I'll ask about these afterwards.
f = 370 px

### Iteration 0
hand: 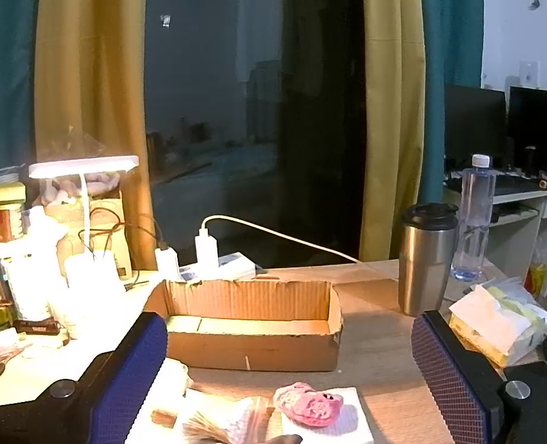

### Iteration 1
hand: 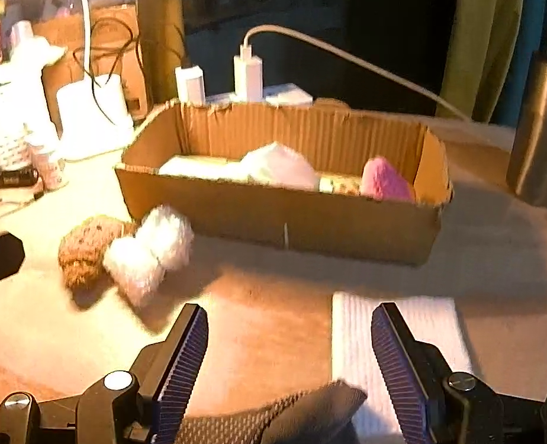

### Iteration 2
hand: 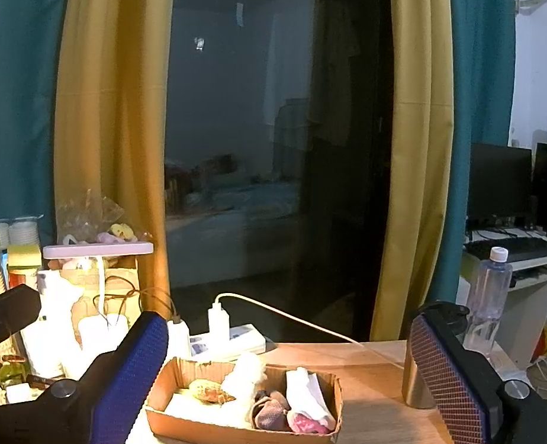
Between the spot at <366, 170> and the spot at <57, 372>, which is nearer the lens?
spot at <57, 372>
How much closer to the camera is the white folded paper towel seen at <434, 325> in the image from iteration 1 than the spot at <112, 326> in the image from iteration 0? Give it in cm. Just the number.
30.5
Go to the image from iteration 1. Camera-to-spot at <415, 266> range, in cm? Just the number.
27.2
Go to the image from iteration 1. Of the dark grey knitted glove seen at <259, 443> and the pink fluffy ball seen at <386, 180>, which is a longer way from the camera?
pink fluffy ball
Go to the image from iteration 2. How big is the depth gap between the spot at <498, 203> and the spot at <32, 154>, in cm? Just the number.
73.9
